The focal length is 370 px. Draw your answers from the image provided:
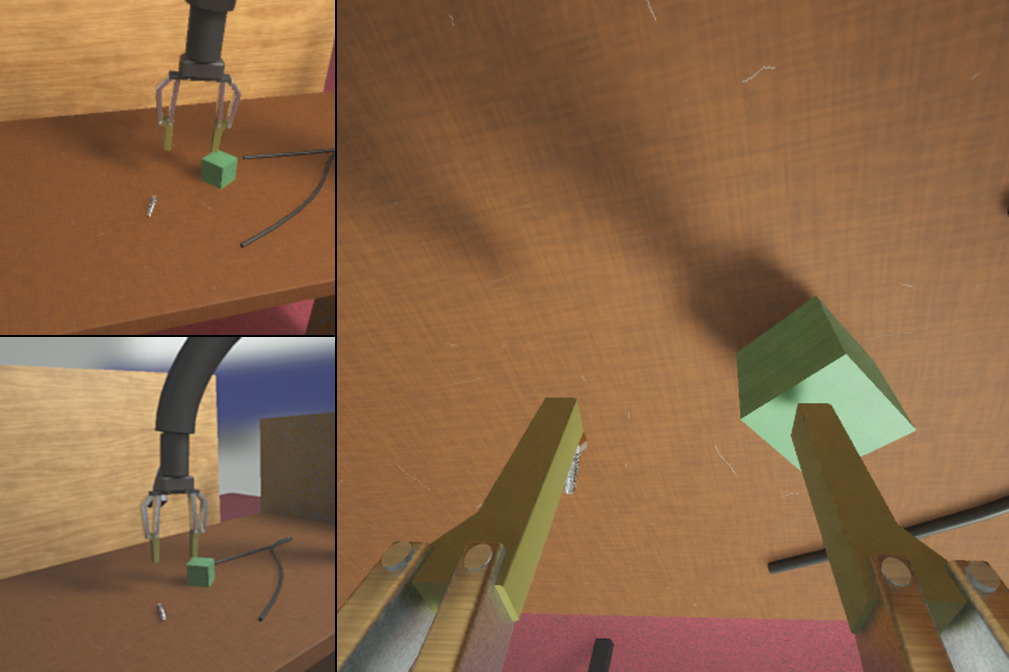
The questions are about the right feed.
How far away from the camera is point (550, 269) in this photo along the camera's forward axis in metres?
0.148

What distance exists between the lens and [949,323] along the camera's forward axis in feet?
0.466

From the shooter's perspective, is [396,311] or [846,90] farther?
[396,311]

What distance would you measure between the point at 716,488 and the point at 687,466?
0.023 m

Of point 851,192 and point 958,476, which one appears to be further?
point 958,476

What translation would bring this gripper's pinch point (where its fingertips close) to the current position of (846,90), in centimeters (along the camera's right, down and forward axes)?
(4.6, -9.6, -0.4)

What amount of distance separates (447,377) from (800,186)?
0.180 metres

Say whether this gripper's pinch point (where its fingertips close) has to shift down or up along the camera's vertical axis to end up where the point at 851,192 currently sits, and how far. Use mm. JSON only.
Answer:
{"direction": "up", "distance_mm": 72}

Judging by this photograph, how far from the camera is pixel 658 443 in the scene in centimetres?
19.3

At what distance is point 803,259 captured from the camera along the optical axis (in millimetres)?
135

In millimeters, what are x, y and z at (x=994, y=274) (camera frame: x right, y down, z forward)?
(114, -21, 131)

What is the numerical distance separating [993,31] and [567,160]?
126 mm

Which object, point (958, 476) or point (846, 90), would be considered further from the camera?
point (958, 476)

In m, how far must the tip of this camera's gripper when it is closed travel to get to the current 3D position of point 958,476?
0.161

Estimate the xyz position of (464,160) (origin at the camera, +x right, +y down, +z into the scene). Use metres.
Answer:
(-0.072, -0.061, 0.130)

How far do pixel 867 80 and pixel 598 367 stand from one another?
0.142 metres

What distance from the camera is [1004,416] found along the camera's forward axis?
0.162 metres

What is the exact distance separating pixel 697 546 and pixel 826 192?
22.0cm

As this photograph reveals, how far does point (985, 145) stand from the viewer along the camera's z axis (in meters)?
0.111

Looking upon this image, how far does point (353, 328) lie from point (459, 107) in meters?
0.118

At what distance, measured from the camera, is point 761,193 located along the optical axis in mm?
125

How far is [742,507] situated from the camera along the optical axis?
0.701 feet

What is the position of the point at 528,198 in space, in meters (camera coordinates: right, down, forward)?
(-0.052, -0.049, 0.135)

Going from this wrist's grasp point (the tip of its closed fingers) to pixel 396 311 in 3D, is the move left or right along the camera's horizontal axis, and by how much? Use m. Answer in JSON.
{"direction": "left", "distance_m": 0.127}

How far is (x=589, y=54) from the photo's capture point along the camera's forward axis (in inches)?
4.34
